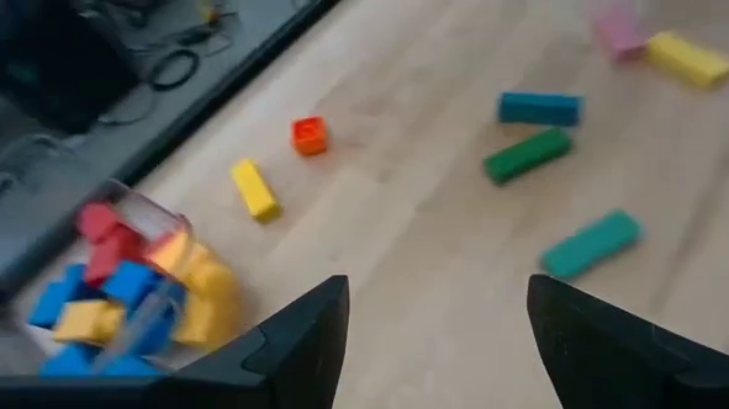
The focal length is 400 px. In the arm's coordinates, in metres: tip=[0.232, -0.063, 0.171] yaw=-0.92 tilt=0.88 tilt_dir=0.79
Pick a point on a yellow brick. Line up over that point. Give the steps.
Yellow brick: pixel (706, 67)
Spot straight below the gripper: (462, 389)
Error right in the image: about 0.236 m
Error up in the image: about 0.257 m
Image right, in the arm's axes = (cos(yaw), sin(yaw)) = (cos(-0.92), sin(-0.92)) = (0.606, -0.796)
Image up, in the arm's axes = (-sin(yaw), cos(yaw)) = (0.796, 0.606)
Move = error right * image right + error up * image up = 0.236 * (0.606, -0.796) + 0.257 * (0.796, 0.606) = (0.348, -0.032) m
Goal = tip + move = (0.232, -0.063) + (0.348, -0.032) = (0.580, -0.095) m
Length of the move = sqrt(0.348^2 + (-0.032)^2) = 0.349 m
Lined up already (within 0.02 m)? 0.349 >= 0.02, so no
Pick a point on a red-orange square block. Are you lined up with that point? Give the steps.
Red-orange square block: pixel (308, 129)
Spot straight below the gripper: (462, 389)
Error right in the image: about -0.135 m
Error up in the image: about 0.251 m
Image right, in the arm's axes = (cos(yaw), sin(yaw)) = (cos(-0.92), sin(-0.92)) = (0.606, -0.796)
Image up, in the arm's axes = (-sin(yaw), cos(yaw)) = (0.796, 0.606)
Move = error right * image right + error up * image up = -0.135 * (0.606, -0.796) + 0.251 * (0.796, 0.606) = (0.118, 0.260) m
Goal = tip + move = (0.232, -0.063) + (0.118, 0.260) = (0.350, 0.197) m
Length of the move = sqrt(0.118^2 + 0.260^2) = 0.286 m
Lined up (within 0.02 m)? 0.286 >= 0.02, so no
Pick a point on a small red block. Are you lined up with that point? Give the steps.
Small red block: pixel (96, 222)
Spot straight below the gripper: (462, 389)
Error right in the image: about -0.335 m
Error up in the image: about 0.156 m
Image right, in the arm's axes = (cos(yaw), sin(yaw)) = (cos(-0.92), sin(-0.92)) = (0.606, -0.796)
Image up, in the arm's axes = (-sin(yaw), cos(yaw)) = (0.796, 0.606)
Move = error right * image right + error up * image up = -0.335 * (0.606, -0.796) + 0.156 * (0.796, 0.606) = (-0.079, 0.361) m
Goal = tip + move = (0.232, -0.063) + (-0.079, 0.361) = (0.153, 0.298) m
Length of the move = sqrt((-0.079)^2 + 0.361^2) = 0.370 m
Lined up (within 0.02 m)? 0.370 >= 0.02, so no
